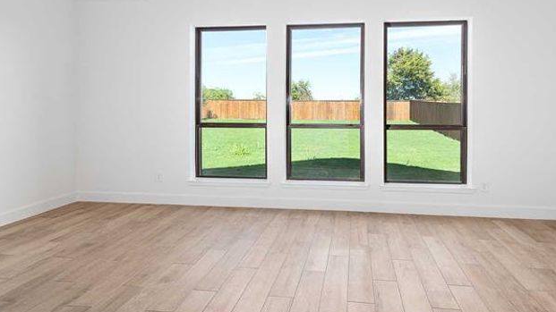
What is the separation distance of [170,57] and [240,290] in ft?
10.9

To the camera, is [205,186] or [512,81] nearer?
[512,81]

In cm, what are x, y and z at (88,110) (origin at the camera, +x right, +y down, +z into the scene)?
(-243, -61, 541)

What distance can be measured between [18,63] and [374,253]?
4.22 metres

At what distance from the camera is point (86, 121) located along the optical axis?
5427 millimetres

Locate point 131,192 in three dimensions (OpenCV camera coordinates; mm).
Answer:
(-1847, 440, 5399)

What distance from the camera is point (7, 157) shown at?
453cm

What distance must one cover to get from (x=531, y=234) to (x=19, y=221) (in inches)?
208

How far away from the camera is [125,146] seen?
211 inches

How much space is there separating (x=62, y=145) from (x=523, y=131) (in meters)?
5.47

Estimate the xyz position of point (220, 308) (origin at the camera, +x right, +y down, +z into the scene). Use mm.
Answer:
(-332, 904, 2581)

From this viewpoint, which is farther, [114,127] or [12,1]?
[114,127]

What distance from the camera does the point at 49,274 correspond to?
318 cm

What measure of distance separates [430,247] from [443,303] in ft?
3.56

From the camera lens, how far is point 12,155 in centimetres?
460

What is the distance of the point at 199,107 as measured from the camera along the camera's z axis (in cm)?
533

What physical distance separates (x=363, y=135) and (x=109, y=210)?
10.3ft

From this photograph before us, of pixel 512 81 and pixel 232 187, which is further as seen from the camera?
pixel 232 187

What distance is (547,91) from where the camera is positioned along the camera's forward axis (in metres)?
4.24

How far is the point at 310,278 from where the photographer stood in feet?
9.85

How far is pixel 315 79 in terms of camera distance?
196 inches
